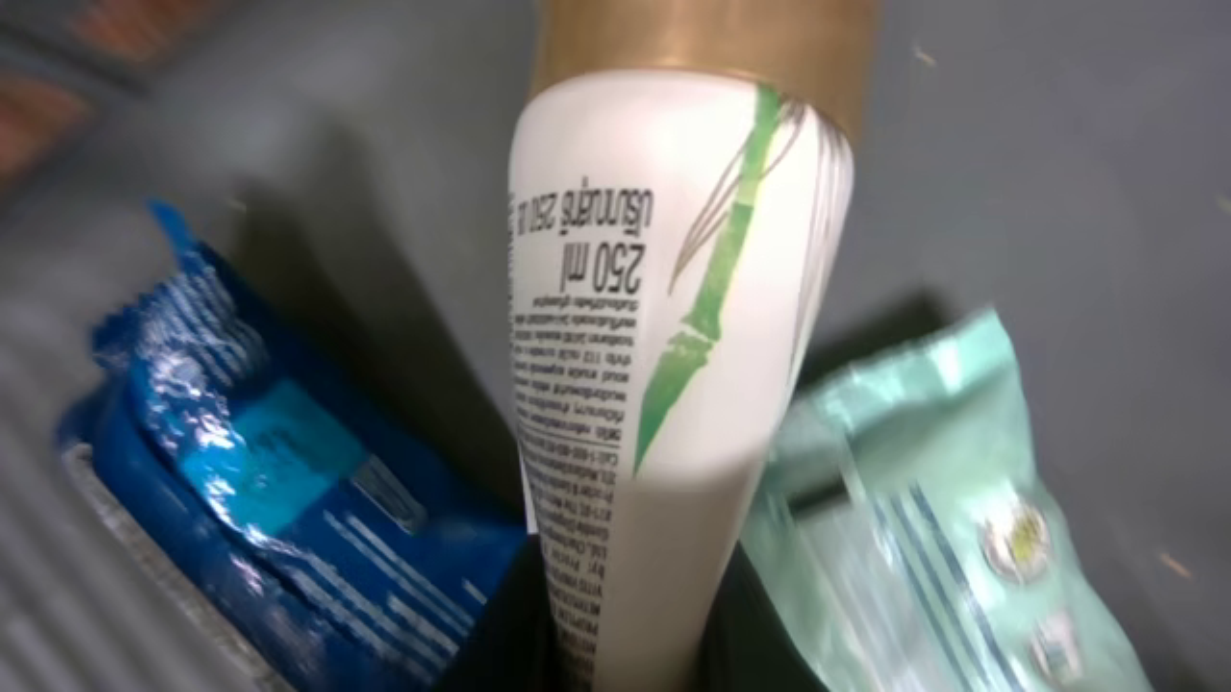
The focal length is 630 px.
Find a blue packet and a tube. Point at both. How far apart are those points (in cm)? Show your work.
Blue packet: pixel (343, 537), depth ≈ 10.2 cm
Tube: pixel (681, 173), depth ≈ 7.0 cm
Offset in the image plane ≈ 7.3 cm
Depth offset = 10.2 − 7.0 = 3.2 cm
Straight-line distance = √(offset in the image plane² + depth offset²) = √(7.3² + 3.2²) = 8.0 cm
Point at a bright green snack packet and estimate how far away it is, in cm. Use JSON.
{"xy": [933, 596], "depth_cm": 11.7}
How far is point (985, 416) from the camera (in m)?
0.121
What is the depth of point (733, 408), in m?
0.071
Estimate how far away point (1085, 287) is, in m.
0.122
